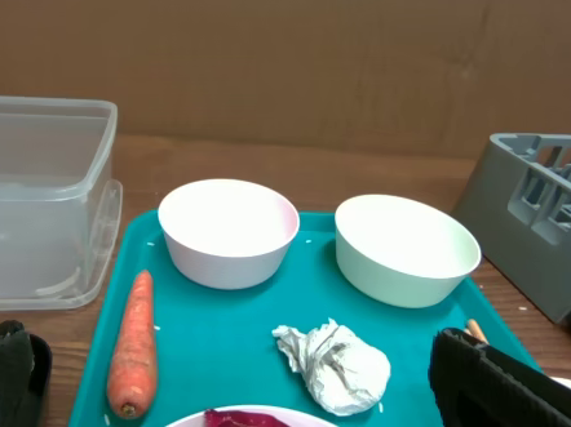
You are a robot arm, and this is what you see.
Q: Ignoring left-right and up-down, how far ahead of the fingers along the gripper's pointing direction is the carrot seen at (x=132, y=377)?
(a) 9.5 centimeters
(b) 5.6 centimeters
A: a
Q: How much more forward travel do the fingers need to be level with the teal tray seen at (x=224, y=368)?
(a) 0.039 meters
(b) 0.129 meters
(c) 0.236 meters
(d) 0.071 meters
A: b
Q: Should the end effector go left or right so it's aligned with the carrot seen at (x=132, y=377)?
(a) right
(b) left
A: b
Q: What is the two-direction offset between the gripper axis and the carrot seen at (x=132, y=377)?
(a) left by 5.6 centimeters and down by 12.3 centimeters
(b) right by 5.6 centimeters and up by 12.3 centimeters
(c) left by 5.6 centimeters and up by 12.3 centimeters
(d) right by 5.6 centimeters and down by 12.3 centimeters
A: a
